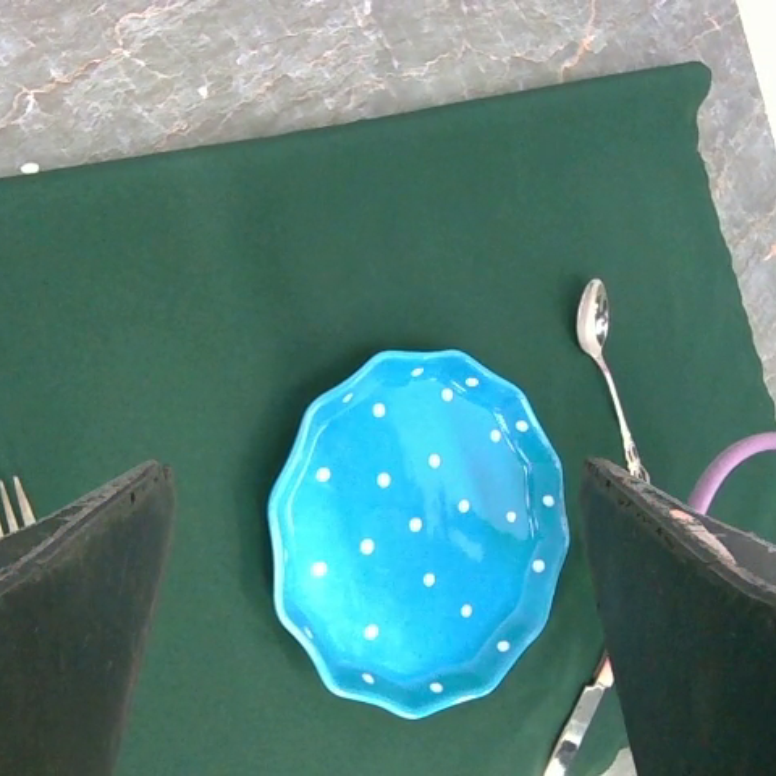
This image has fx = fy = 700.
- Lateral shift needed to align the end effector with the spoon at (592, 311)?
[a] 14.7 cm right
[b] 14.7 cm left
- [a]
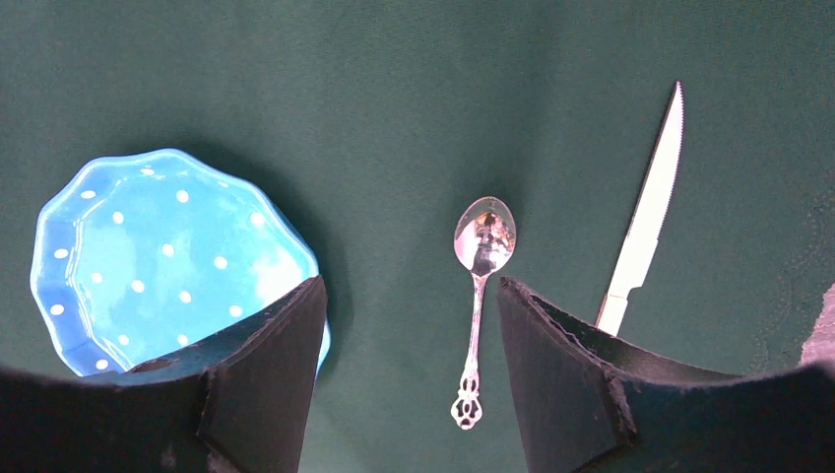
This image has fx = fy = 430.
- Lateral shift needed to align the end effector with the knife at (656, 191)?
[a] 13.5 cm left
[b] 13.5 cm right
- [b]
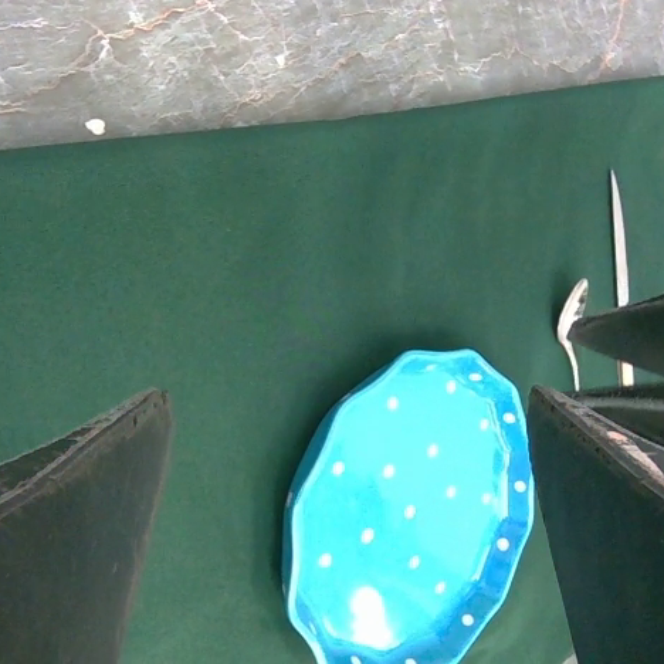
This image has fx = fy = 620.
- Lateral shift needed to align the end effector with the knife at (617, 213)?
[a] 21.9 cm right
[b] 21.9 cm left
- [a]
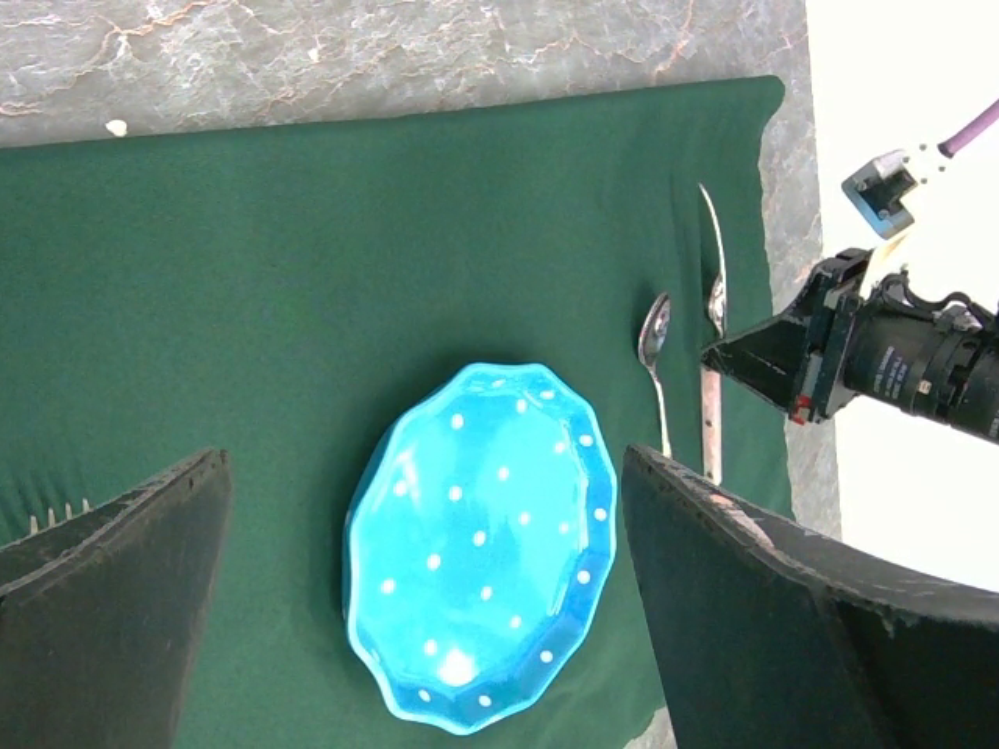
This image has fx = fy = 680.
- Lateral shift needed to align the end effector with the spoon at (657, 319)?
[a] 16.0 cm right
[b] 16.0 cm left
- [a]
